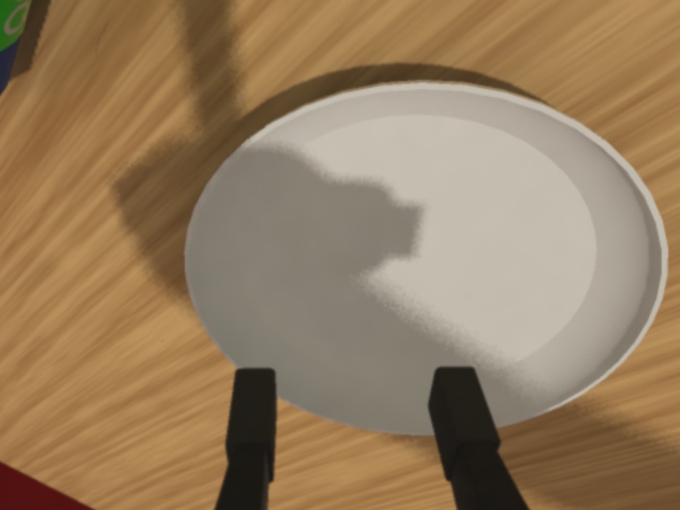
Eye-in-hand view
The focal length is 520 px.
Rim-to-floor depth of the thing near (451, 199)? 1.5 cm
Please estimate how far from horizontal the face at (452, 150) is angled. 0°
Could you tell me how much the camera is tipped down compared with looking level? 51°
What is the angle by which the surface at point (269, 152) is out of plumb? 54°
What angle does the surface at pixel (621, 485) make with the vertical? 90°
